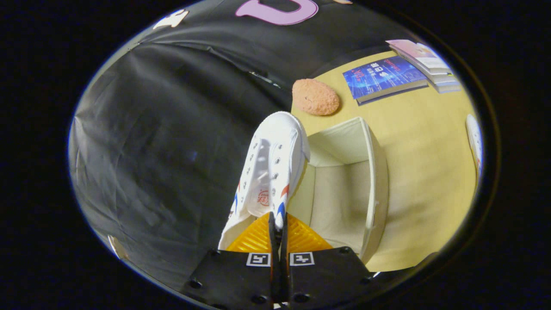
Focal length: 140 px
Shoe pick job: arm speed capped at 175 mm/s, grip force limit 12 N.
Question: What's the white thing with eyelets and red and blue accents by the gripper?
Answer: It's a white sneaker.

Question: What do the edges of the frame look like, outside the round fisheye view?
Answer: Black, heavily vignetted

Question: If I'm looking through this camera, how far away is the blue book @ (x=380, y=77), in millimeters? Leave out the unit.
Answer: 244

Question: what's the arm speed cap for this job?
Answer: 175 mm/s

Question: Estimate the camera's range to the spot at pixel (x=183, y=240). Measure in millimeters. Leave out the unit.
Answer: 354

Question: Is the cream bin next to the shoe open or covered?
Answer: It's open at the top, with no lid on it.

